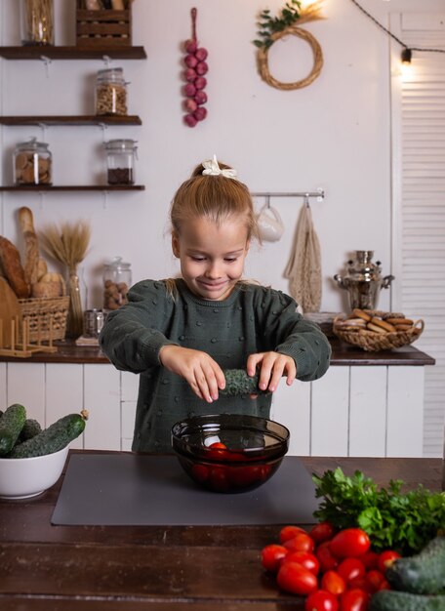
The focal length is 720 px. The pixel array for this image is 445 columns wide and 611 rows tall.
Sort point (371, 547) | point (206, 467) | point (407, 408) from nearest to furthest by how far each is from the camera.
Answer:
point (371, 547), point (206, 467), point (407, 408)

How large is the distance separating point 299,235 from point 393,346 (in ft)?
2.09

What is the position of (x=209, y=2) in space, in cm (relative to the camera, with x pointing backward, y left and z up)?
(-282, 5, 118)

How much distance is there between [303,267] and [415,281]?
0.47m

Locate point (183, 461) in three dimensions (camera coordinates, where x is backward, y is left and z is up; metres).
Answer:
(-1.13, 0.06, -0.24)

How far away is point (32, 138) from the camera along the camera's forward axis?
2781mm

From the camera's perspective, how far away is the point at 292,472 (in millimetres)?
1246

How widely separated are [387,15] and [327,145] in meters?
0.55

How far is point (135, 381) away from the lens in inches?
96.1

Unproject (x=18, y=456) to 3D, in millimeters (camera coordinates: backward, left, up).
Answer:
(-1116, 316, -233)

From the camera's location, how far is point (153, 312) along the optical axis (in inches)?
61.0

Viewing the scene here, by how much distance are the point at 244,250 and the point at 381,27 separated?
1.80 meters

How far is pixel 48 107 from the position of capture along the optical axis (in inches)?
113

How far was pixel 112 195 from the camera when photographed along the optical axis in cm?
289

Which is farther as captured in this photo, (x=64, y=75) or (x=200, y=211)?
(x=64, y=75)

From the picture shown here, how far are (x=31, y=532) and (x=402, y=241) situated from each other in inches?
88.2

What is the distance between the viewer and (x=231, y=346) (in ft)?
5.21

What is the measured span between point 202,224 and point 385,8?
1.89m

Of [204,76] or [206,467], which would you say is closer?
[206,467]

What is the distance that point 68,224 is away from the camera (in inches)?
114

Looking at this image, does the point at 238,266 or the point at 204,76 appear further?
the point at 204,76

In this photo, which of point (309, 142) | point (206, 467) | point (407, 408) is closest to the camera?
point (206, 467)

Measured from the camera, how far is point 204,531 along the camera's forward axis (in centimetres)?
100
